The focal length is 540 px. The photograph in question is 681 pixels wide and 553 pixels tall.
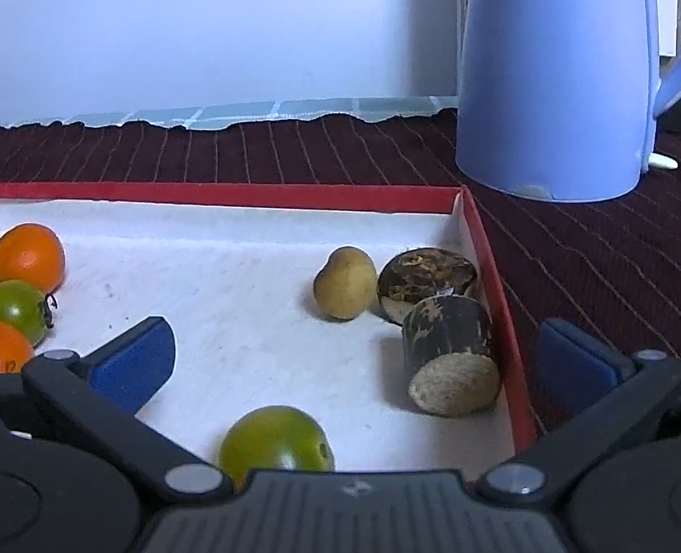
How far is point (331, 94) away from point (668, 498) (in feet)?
2.766

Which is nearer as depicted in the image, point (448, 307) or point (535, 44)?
point (448, 307)

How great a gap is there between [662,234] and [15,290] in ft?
1.178

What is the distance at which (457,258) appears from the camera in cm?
24.6

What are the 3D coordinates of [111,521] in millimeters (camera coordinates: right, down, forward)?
(-24, 27, 52)

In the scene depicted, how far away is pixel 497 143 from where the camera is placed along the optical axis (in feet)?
1.201

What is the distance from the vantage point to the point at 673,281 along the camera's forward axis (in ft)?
0.842

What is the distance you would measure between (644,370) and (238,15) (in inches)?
33.26

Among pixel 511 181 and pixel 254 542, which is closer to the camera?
pixel 254 542

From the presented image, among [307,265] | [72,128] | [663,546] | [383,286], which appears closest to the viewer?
[663,546]

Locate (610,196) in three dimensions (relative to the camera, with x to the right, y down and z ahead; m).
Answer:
(0.192, -0.051, 0.354)

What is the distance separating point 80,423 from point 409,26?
31.70 inches

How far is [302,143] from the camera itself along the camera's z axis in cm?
47.1

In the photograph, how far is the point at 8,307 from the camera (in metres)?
0.214

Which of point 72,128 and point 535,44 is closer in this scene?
point 535,44

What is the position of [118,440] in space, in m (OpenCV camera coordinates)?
(-0.030, 0.023, 0.069)

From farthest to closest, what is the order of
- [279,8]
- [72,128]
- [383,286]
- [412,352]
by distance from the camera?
[279,8] > [72,128] > [383,286] > [412,352]

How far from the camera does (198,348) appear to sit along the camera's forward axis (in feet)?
0.772

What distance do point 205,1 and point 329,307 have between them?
0.727 metres

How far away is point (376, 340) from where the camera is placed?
237 mm

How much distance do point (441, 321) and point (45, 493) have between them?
15.6 centimetres

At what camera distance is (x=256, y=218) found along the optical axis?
0.306 metres

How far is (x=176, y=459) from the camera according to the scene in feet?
0.217
